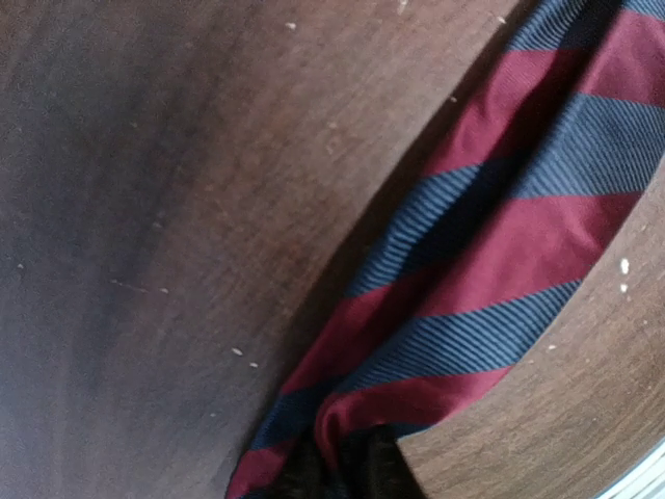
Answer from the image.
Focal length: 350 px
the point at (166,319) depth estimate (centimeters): 8.5
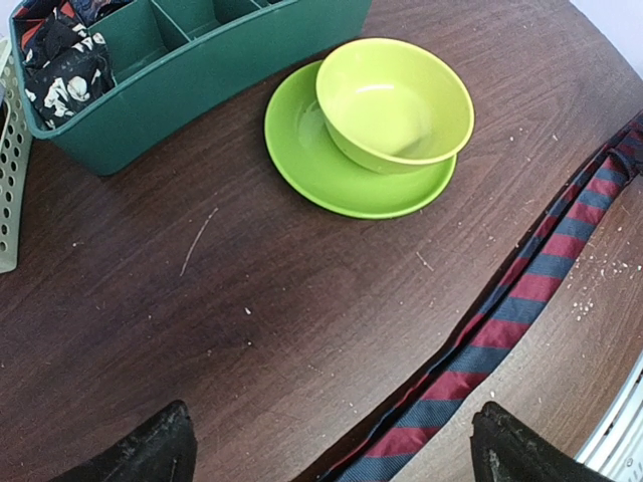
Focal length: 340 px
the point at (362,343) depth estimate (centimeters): 22.3
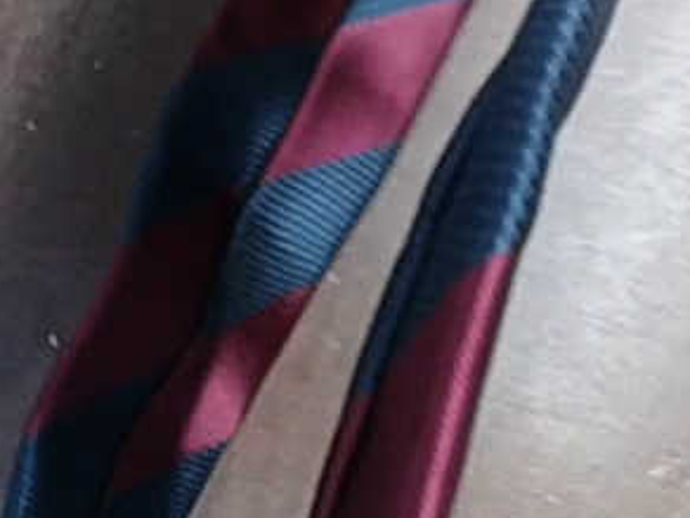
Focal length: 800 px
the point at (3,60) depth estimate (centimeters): 14.1
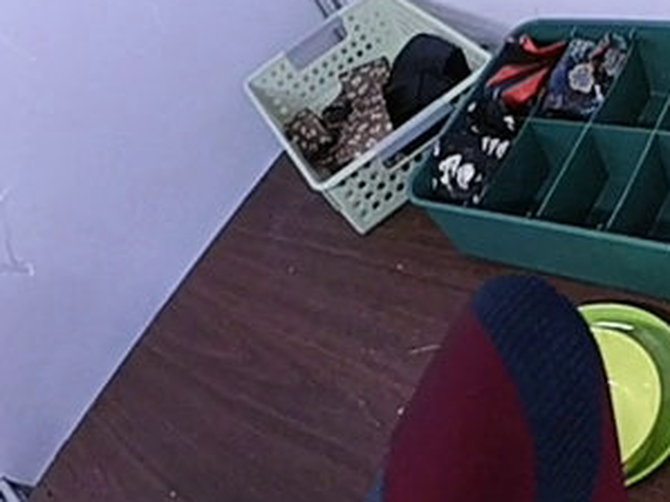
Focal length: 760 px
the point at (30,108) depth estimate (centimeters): 76.8
